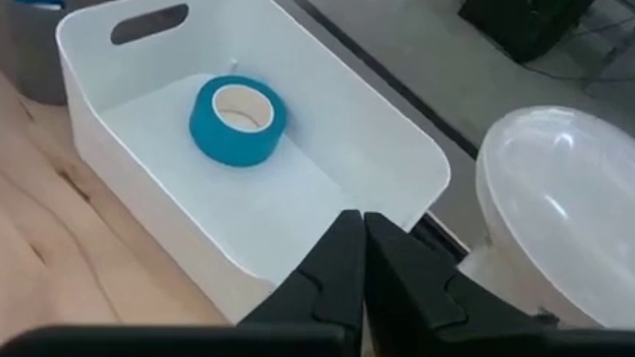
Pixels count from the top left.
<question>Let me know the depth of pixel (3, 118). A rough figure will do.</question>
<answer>28 centimetres</answer>
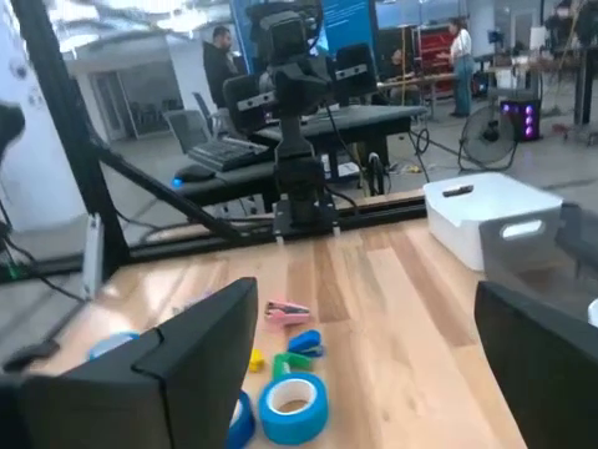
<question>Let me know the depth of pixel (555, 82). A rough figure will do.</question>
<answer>442 centimetres</answer>
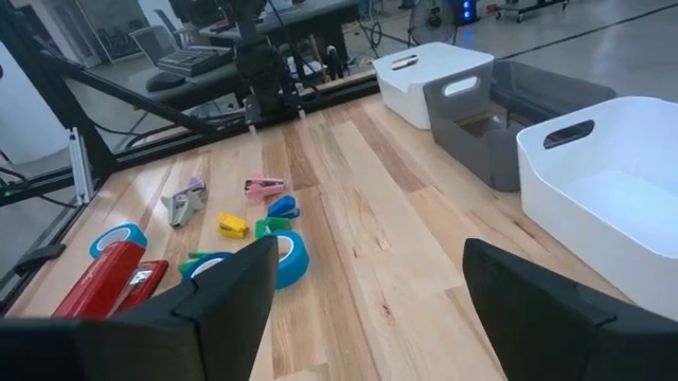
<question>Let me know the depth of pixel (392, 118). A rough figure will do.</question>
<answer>62 centimetres</answer>
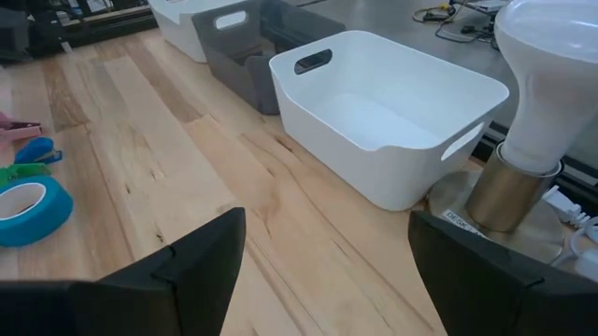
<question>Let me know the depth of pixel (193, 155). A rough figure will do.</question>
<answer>34 centimetres</answer>
